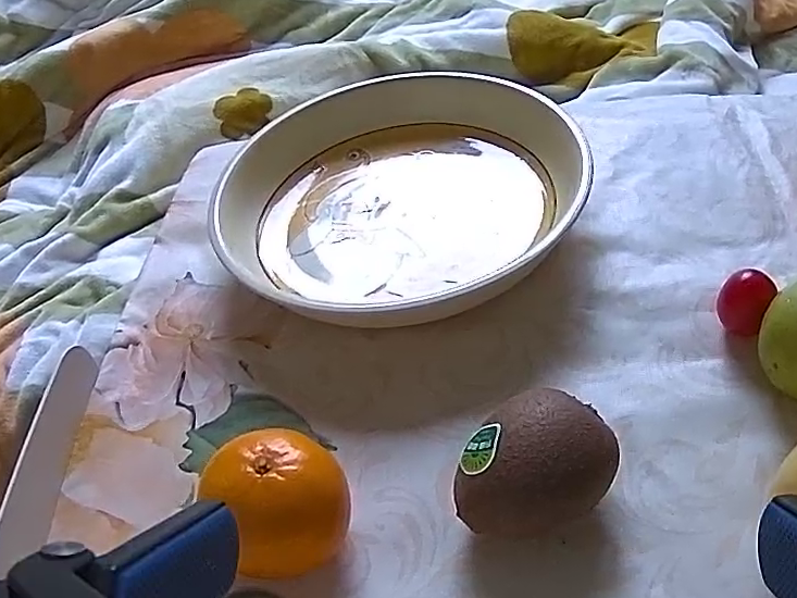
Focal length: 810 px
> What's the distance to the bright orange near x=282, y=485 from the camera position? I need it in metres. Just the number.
0.270
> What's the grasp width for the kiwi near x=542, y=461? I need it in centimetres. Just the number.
6.0
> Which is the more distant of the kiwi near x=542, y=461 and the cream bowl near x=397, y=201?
cream bowl
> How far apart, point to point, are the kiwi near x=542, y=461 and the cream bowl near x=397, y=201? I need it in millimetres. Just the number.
201
